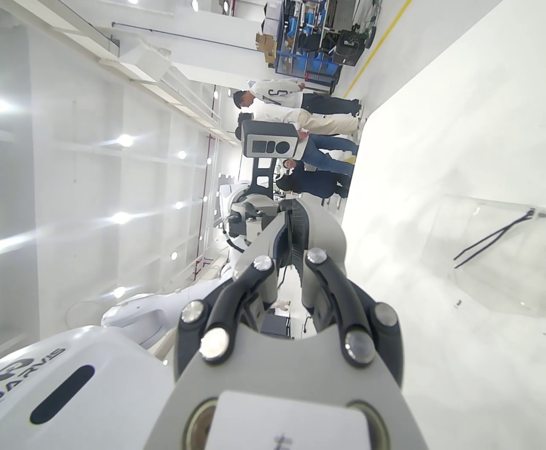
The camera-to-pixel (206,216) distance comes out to 717.7 cm.
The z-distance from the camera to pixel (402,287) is 31.8 cm.
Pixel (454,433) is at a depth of 20.1 cm.
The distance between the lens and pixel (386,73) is 209.0 cm.
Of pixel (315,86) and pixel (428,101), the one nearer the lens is pixel (428,101).
